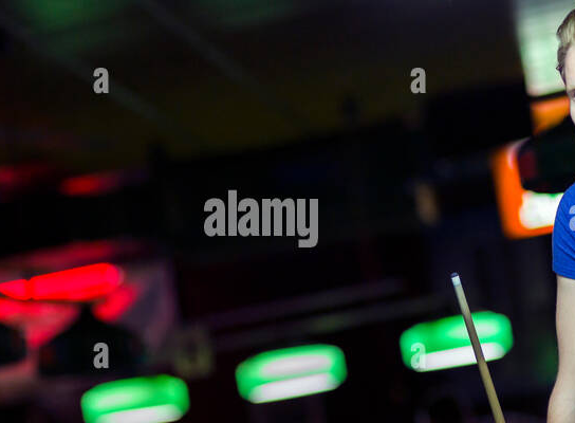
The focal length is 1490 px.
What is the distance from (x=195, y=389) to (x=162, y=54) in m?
4.59

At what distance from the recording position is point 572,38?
2772 millimetres

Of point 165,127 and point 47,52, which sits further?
point 165,127

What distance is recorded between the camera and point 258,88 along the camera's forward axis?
825cm

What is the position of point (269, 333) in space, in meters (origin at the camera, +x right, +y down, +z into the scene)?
(-0.13, 0.85, 10.33)

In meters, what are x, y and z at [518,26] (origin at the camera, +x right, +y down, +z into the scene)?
(1.18, -0.94, 7.67)

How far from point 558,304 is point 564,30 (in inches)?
21.7

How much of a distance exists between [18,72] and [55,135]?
1.68 m

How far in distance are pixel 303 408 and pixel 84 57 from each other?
487cm

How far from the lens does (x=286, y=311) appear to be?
36.5 feet

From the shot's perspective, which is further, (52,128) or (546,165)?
(52,128)

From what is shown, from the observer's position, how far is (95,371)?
23.1 feet

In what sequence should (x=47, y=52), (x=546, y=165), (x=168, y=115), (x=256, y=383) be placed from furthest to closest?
(x=256, y=383) → (x=168, y=115) → (x=47, y=52) → (x=546, y=165)

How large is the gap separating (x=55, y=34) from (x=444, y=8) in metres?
1.84

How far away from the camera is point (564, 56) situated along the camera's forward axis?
9.19 ft

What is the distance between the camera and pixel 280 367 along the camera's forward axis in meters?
10.2

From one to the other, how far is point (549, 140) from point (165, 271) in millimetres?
6104

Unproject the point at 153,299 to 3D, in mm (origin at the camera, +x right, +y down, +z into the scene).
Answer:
(-983, 649, 10936)

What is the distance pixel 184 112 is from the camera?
860cm

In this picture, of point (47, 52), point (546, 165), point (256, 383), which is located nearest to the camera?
point (546, 165)

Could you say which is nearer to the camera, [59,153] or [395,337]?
[59,153]

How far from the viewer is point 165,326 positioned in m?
10.8

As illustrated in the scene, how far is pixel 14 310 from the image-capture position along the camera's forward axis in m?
11.1
